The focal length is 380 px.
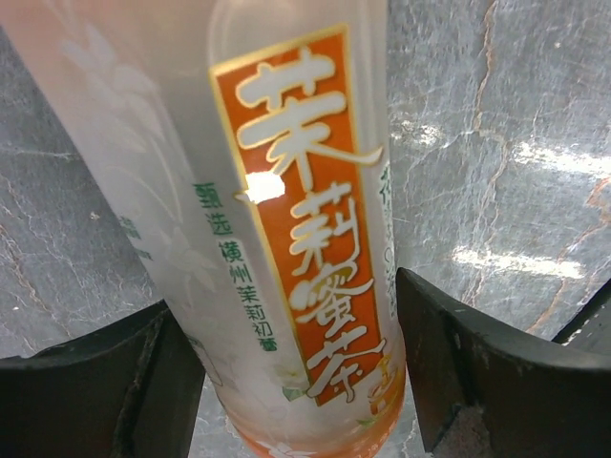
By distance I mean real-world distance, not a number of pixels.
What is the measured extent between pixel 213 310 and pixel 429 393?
0.237ft

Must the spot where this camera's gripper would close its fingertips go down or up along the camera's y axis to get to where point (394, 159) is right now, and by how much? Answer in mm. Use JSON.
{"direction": "up", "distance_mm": 42}

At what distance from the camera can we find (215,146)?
2.08 inches

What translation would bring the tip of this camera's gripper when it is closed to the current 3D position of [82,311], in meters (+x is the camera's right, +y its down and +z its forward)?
(-0.094, 0.015, 0.006)

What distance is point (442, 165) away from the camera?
0.421 ft

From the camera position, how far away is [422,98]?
11.4 cm

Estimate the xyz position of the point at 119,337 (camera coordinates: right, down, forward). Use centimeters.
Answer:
(-4.2, 2.4, 8.2)

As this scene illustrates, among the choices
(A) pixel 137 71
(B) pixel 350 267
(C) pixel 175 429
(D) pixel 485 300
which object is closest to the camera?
(A) pixel 137 71

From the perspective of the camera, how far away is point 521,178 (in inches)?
5.28

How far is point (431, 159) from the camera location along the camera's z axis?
0.127m

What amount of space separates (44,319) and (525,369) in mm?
177

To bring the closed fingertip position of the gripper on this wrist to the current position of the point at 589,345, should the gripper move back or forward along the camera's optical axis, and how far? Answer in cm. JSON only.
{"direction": "forward", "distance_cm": 5.0}

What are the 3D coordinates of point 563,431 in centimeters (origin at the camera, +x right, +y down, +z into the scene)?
(3.8, 3.1, 5.6)

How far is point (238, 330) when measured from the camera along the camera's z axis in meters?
0.074

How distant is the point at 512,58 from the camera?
109mm

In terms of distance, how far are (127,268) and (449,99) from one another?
13.0 cm

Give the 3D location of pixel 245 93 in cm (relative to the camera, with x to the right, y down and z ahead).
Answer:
(-0.9, -1.8, 5.0)

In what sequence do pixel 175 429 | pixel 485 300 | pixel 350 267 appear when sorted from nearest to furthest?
pixel 350 267 → pixel 175 429 → pixel 485 300

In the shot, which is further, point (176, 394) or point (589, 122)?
point (589, 122)

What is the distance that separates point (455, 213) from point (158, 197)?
0.113m

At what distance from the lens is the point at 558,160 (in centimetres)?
13.1

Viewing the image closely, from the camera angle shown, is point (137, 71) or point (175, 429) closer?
point (137, 71)

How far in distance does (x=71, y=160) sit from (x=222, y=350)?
0.273ft

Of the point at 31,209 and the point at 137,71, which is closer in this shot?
the point at 137,71

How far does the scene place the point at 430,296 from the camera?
112 millimetres

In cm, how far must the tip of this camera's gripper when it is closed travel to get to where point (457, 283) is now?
6.8

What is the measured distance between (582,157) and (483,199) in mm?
36
